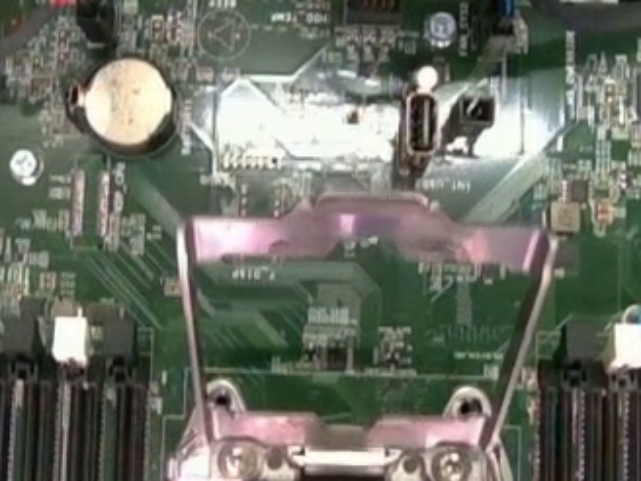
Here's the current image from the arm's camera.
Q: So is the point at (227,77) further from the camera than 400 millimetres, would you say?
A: No
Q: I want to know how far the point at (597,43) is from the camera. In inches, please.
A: About 7.4 inches
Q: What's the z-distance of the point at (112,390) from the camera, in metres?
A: About 0.167 metres
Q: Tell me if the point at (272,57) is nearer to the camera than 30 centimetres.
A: Yes
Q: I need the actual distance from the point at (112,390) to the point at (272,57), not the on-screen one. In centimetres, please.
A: About 8.4 centimetres
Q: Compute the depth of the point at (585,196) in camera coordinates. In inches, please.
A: About 7.2 inches
